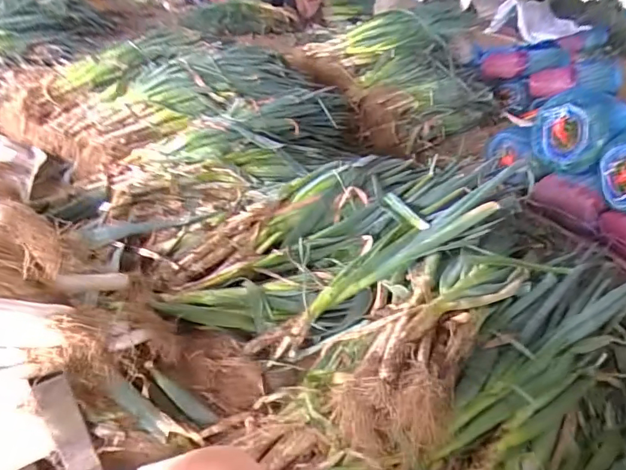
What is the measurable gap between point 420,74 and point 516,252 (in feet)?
4.759

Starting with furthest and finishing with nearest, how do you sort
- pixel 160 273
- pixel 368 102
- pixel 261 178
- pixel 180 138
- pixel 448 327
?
1. pixel 368 102
2. pixel 180 138
3. pixel 261 178
4. pixel 160 273
5. pixel 448 327

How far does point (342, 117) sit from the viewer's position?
1.939 meters

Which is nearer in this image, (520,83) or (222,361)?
(222,361)

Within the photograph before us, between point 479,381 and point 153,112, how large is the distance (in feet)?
5.071

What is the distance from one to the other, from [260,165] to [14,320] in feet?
3.239

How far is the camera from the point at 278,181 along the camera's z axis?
1.407 m

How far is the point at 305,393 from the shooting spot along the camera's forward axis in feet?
2.758

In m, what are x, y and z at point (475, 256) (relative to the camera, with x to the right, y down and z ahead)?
(0.387, 0.052, 1.023)

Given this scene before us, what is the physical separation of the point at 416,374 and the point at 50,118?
1.868m

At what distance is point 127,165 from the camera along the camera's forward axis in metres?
1.539

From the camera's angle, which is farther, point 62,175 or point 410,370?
point 62,175

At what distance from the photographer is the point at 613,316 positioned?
2.982ft

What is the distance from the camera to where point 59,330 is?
0.605 meters

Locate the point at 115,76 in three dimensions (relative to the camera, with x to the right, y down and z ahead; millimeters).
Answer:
(-891, -719, 2091)

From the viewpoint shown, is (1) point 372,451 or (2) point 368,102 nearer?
(1) point 372,451

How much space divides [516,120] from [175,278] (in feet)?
6.588

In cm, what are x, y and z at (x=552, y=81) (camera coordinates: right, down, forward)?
(126.4, -81.3, 224.6)

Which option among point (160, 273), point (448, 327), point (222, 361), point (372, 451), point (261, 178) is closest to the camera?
point (372, 451)

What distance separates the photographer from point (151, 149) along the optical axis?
5.245 ft

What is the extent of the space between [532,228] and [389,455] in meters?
1.146

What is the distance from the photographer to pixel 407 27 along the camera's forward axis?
86.12 inches

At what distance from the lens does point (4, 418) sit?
60.2cm
